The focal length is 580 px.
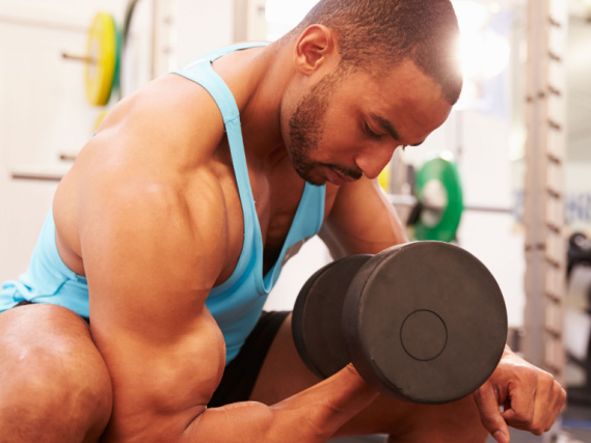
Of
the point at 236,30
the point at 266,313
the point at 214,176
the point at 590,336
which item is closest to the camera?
the point at 214,176

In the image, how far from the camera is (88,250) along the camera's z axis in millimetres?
747

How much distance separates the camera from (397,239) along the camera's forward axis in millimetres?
1239

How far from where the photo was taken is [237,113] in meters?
0.90

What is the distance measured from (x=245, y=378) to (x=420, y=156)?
2.73m

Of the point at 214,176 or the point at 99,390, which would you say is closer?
the point at 99,390

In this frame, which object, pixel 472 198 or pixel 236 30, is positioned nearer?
pixel 236 30

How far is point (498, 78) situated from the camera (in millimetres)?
3810

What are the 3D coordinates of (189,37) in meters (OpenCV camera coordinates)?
(-0.41, -0.72, 2.30)

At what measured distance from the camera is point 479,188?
386 cm

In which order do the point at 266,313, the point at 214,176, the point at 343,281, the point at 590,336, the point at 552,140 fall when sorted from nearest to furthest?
the point at 214,176
the point at 343,281
the point at 266,313
the point at 552,140
the point at 590,336

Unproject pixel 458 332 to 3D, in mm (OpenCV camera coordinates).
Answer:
(218, 149, 764)

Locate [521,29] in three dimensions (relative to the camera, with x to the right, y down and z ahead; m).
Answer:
(2.49, -2.11, 6.25)

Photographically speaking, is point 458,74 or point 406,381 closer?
point 406,381

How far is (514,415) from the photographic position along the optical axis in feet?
2.92

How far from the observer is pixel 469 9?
3189 millimetres

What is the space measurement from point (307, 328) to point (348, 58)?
454 mm

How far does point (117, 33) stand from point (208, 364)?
8.01ft

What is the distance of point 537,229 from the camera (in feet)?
7.48

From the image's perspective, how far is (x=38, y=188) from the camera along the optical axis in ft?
12.9

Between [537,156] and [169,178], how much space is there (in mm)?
1930

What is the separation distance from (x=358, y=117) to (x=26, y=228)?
352 cm

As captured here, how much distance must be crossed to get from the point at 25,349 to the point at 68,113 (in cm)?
355
